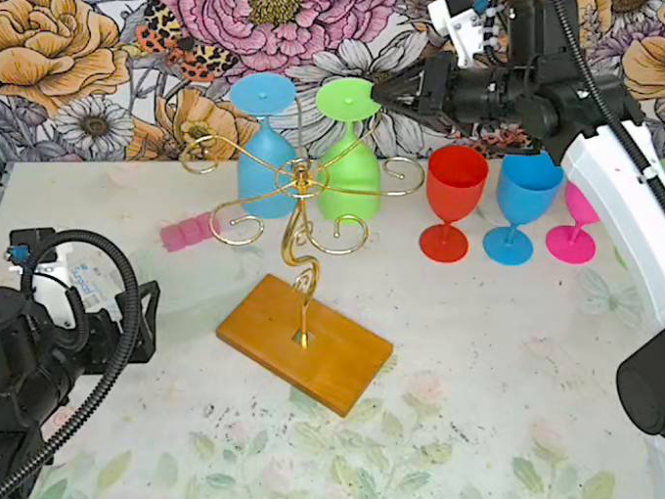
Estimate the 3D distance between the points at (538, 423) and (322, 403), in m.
0.278
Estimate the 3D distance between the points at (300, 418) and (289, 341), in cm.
10.6
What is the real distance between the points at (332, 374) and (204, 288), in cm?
23.8
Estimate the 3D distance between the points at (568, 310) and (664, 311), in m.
0.494
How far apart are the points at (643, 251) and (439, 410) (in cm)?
43.5
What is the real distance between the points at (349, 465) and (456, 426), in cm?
14.8
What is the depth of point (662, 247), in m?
0.588
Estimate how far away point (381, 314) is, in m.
1.068
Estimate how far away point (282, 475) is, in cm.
90.7
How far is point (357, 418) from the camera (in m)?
0.955
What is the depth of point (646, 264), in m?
0.597
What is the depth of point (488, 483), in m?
0.903
